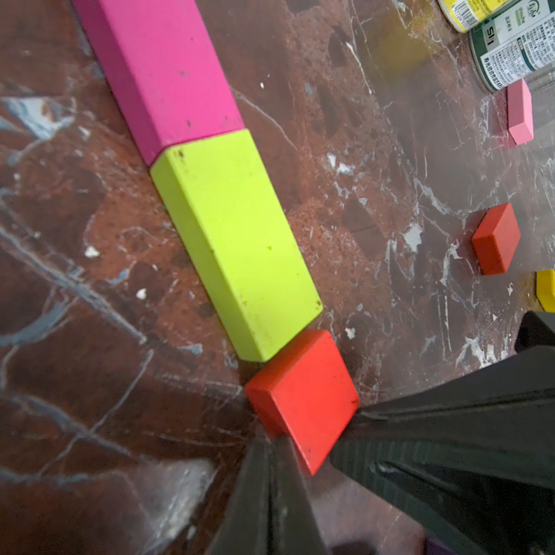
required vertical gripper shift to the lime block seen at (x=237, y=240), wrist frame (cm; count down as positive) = -5.7
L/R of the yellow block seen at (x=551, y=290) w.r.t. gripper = right
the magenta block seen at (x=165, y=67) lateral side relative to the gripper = left
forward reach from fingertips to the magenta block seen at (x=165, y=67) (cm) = 3.3
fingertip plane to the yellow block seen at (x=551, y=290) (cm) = 20.4
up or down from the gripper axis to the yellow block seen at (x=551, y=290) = down
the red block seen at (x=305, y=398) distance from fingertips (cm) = 1.9
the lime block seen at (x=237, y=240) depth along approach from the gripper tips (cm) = 2.0
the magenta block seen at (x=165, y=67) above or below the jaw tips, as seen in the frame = above
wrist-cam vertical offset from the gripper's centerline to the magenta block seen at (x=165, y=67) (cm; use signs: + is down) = -9.7
